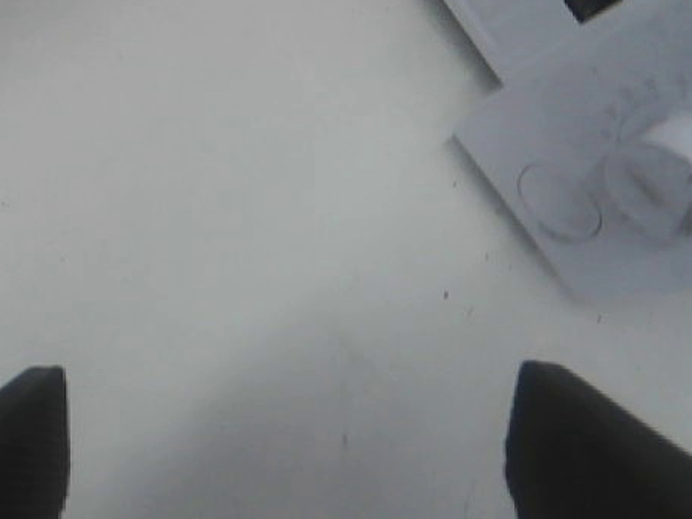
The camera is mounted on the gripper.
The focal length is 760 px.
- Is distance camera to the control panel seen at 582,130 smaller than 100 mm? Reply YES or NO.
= NO
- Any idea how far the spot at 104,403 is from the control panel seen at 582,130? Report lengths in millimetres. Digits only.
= 191
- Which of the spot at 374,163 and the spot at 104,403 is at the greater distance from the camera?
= spot at 374,163
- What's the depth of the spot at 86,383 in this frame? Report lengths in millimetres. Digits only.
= 270
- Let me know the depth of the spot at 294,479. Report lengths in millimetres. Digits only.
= 293
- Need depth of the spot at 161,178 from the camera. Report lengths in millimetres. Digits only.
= 291
